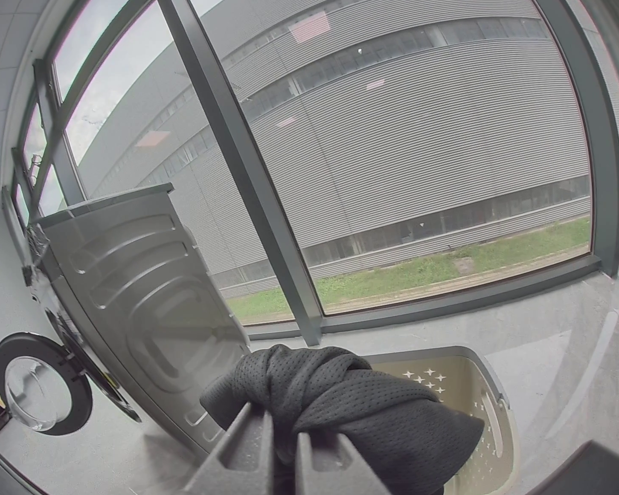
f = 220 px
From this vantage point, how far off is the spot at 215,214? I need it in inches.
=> 39.9 inches
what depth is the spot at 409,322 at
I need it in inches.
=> 35.3 inches
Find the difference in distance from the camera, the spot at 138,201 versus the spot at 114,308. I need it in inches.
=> 4.7 inches
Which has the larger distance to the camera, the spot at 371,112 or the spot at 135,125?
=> the spot at 135,125
